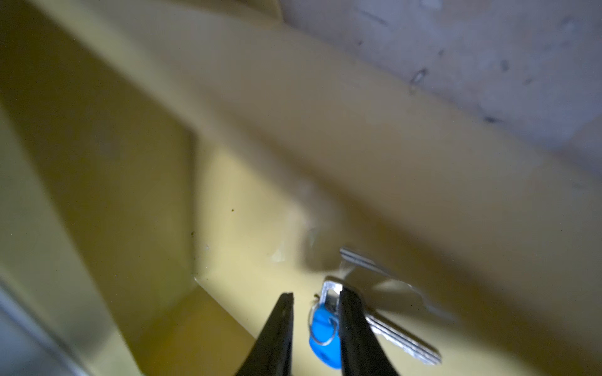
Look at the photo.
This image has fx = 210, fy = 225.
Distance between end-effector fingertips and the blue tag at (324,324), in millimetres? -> 14 millimetres
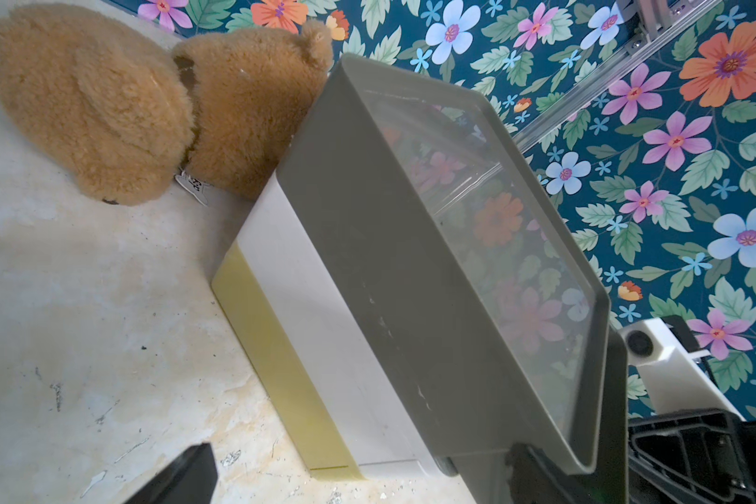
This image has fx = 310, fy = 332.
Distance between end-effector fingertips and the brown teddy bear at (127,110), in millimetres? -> 230 millimetres
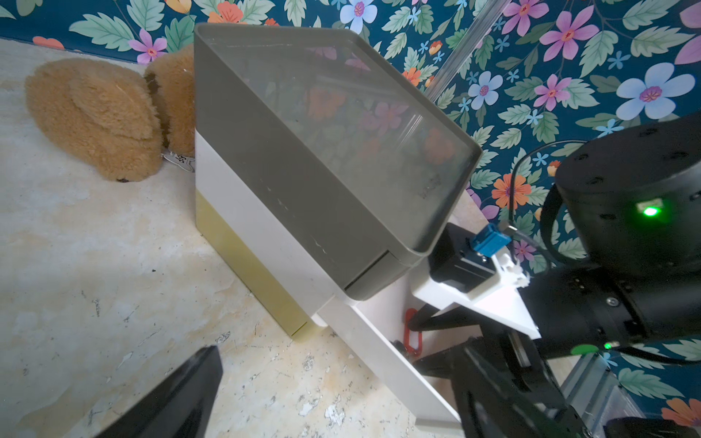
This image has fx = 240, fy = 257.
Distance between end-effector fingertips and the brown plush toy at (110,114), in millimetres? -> 292 millimetres
